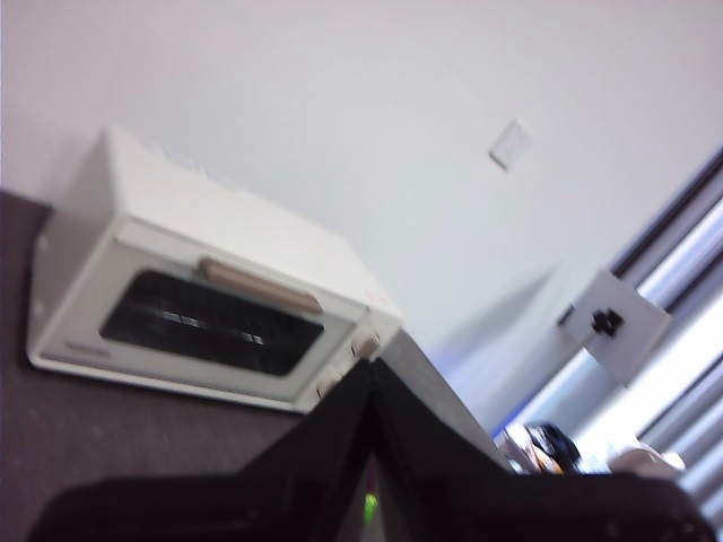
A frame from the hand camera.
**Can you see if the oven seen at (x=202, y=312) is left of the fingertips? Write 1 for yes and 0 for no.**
1

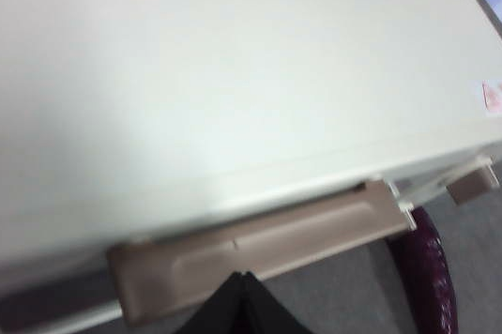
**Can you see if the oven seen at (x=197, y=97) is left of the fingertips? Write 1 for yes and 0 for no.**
1

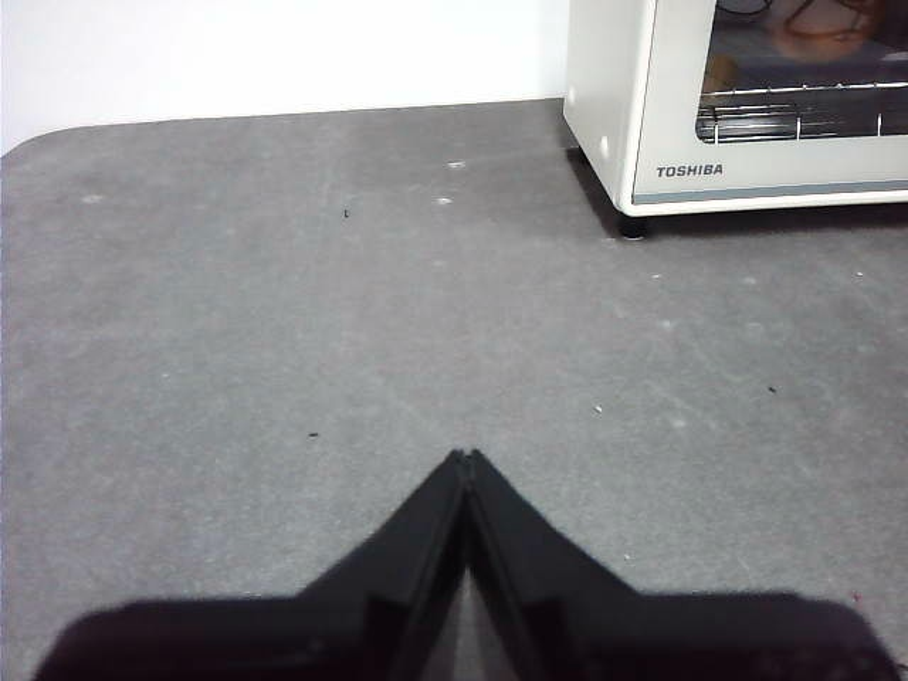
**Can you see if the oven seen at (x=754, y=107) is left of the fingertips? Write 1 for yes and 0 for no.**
0

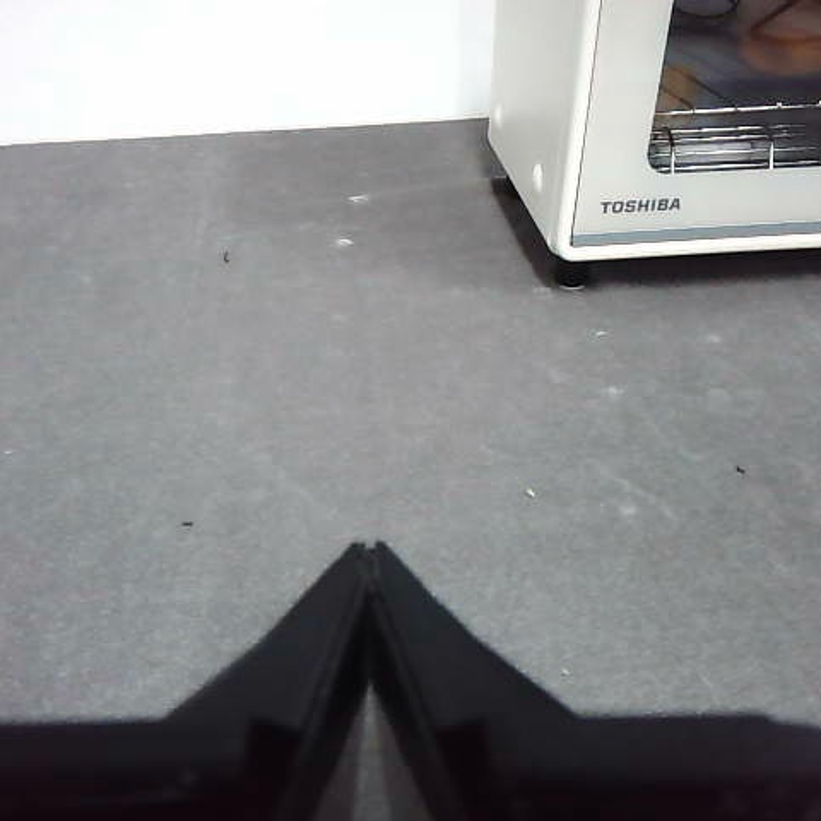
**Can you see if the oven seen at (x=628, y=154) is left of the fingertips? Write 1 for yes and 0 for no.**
0

